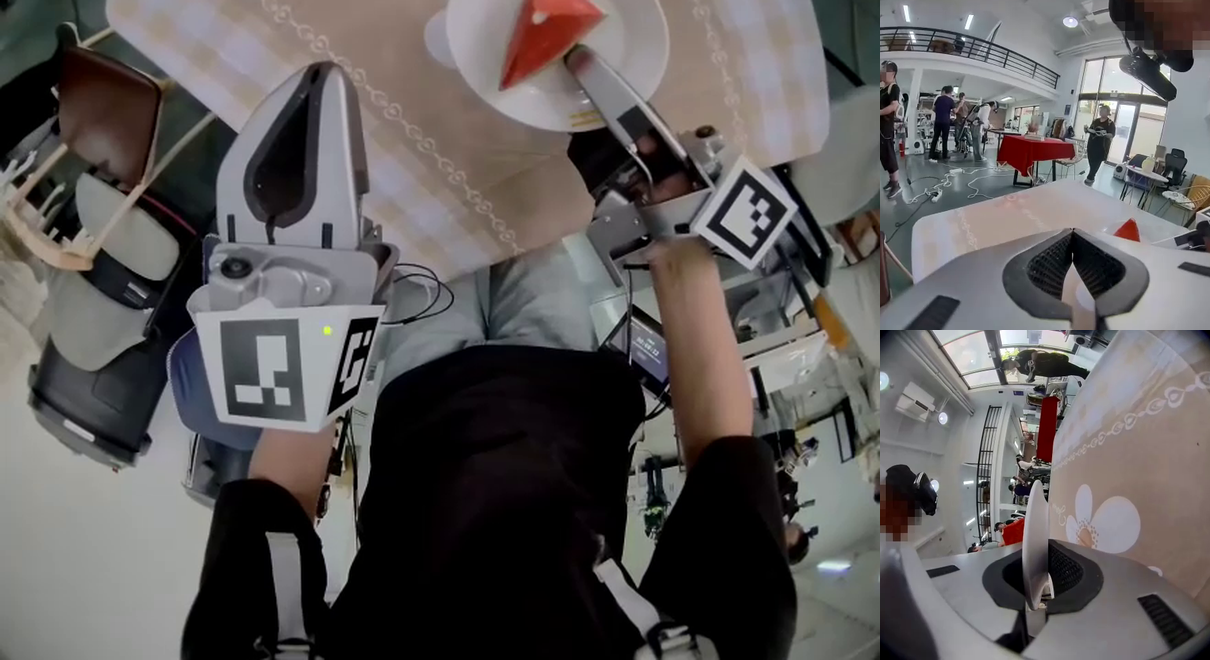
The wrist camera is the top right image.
**what is distance of pixel (1137, 82) to the camera
(Unit: centimetres)**
287 cm

**what is the distance from camera to pixel (1082, 126) minus the distance to pixel (1078, 187)
(Unit: centimetres)**
421 cm

**Please compute the straight-line distance between pixel (1053, 163) and the red-draped stand seen at (1034, 150). (Unit: centimetres)**
52 cm

**Compute the norm of the vector from pixel (999, 187) to pixel (1095, 76). (Unit: centimetres)**
526 cm

**From this vantage point, how far off is pixel (999, 187), in centimetres?**
173 cm

**is pixel (1053, 163) more distant from the lens than the red-draped stand seen at (1034, 150)
(yes/no)**
Yes

